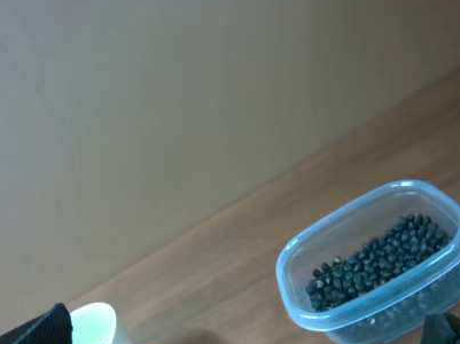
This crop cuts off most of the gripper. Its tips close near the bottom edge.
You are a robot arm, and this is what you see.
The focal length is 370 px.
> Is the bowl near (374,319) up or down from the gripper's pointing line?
Down.
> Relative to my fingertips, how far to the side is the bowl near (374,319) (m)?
Right by 0.094 meters.
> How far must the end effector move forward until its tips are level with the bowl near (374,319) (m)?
Approx. 0.150 meters.
